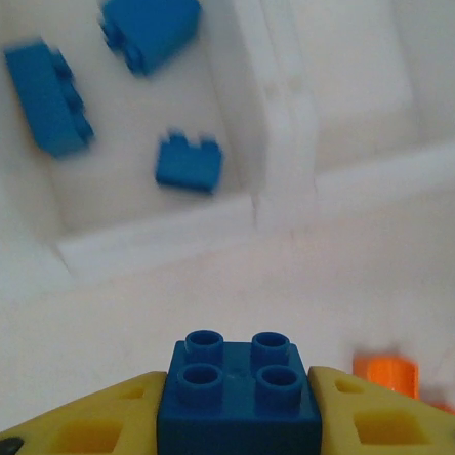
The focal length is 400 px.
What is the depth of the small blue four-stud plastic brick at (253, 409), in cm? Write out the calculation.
Actual size: about 2.9 cm
Edges: (159, 409), (318, 409)
Size in pixels = 318 - 159 = 159 px
Distance = focal length * actual size / size in pixels = 400 * 2.9 / 159 = 7.3 cm
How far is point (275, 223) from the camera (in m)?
0.200
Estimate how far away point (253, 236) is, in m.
0.204
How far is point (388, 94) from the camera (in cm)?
24.4
